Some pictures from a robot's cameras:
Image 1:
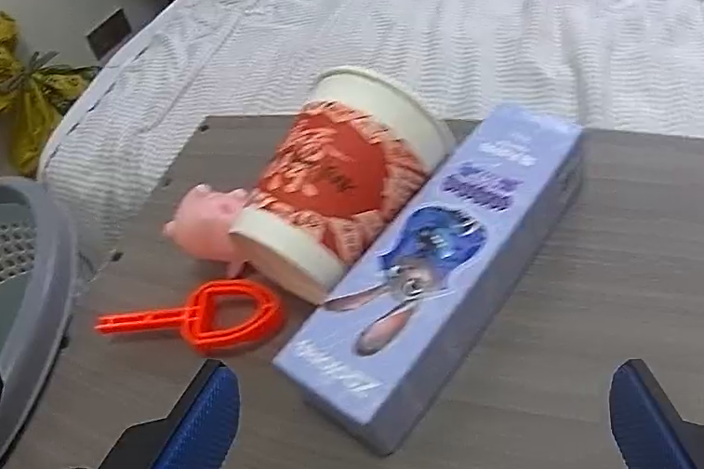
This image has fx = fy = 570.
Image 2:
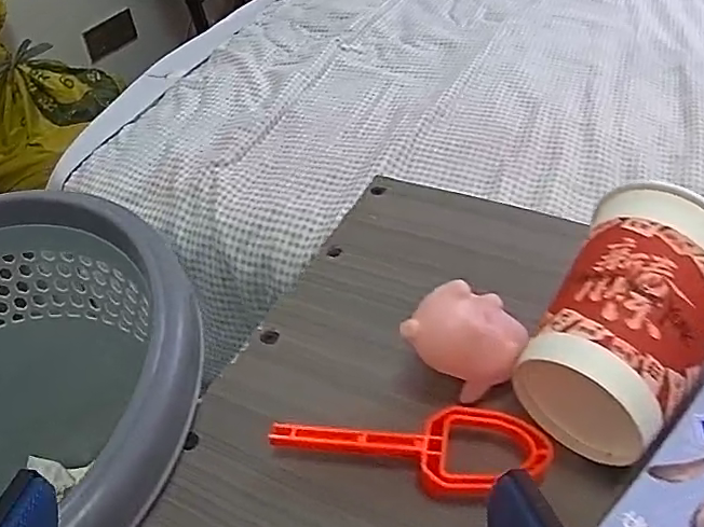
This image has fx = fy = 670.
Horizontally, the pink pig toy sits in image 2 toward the right.
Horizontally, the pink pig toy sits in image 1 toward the left.
